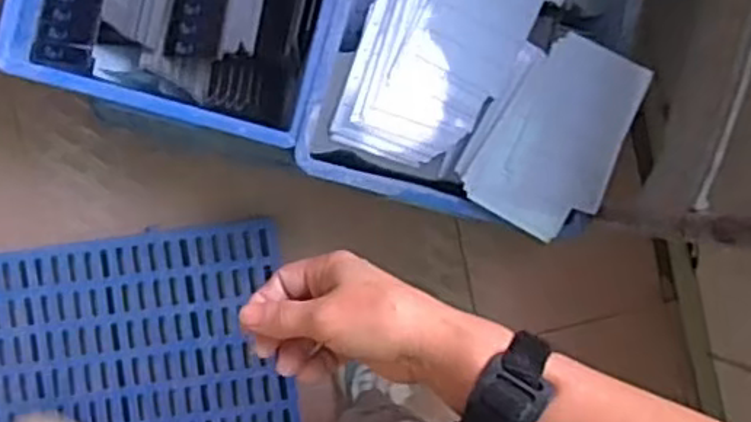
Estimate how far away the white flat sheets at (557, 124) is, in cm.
94.8
